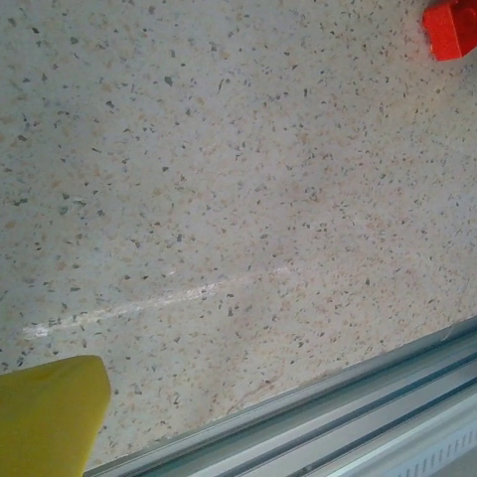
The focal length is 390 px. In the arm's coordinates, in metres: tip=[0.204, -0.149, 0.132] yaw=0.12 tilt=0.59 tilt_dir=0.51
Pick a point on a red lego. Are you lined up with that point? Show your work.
Red lego: pixel (470, 22)
Going straight down, the gripper lands at: (172, 252)
Offset right in the image ≈ 0.179 m
Offset up in the image ≈ 0.121 m
Image right, in the arm's axes = (cos(yaw), sin(yaw)) = (cos(0.12), sin(0.12)) = (0.993, 0.120)
Image up, in the arm's axes = (-sin(yaw), cos(yaw)) = (-0.120, 0.993)
Move = offset right · image right + offset up · image up = 0.179 · (0.993, 0.120) + 0.121 · (-0.120, 0.993) = (0.163, 0.142) m
Target = tip + move = (0.204, -0.149) + (0.163, 0.142) = (0.367, -0.007) m
Length of the move = √(0.163² + 0.142²) = 0.216 m
Lined up (within 0.02 m)? 0.216 ≥ 0.02, so no
